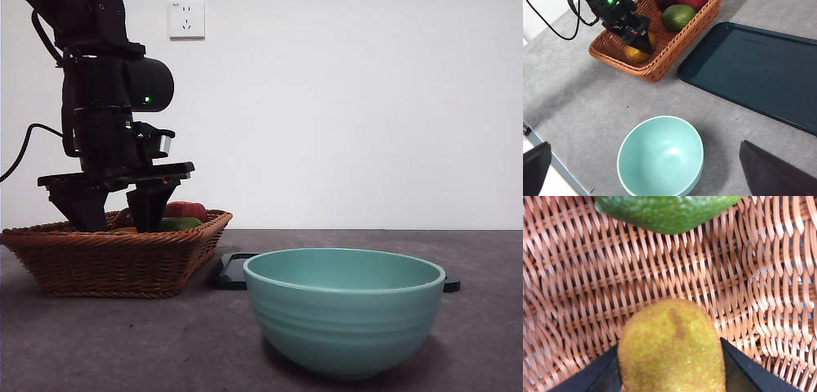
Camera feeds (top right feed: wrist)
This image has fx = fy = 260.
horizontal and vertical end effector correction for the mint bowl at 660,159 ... Right 0.022 m, down 0.170 m
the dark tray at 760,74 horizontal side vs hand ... Right
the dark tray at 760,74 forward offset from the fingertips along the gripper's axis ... 0.295 m
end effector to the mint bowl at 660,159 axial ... 0.218 m
